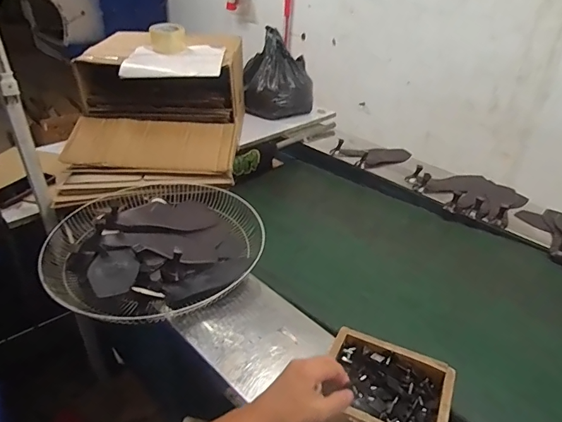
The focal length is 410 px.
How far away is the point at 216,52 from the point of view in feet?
4.096

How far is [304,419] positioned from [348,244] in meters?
0.621

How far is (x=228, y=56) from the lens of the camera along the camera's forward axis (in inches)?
49.09

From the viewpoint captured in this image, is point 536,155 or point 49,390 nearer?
point 49,390

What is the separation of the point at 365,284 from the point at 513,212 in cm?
50.7

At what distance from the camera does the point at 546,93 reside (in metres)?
1.689

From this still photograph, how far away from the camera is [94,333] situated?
146.9cm

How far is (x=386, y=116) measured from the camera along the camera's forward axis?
7.196 feet

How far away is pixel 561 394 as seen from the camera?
2.242 ft

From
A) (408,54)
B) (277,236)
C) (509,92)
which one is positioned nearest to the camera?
(277,236)

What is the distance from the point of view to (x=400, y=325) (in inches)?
32.04

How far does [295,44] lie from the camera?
8.285 ft

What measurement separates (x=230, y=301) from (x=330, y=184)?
2.109 feet

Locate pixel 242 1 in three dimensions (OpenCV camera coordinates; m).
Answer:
(-0.246, -1.345, 2.643)

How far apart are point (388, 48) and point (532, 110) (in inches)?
30.07

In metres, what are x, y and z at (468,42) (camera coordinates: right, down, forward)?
(0.836, -0.749, 1.829)

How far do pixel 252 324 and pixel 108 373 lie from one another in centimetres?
106.7

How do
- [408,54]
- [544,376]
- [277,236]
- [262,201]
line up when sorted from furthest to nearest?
1. [408,54]
2. [262,201]
3. [277,236]
4. [544,376]

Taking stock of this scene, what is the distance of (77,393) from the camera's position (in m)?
1.477

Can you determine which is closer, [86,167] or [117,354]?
[86,167]

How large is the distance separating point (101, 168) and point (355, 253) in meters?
0.688

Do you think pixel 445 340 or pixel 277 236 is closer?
pixel 445 340

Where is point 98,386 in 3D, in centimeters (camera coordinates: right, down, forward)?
(-67.8, 65.0, 152.5)
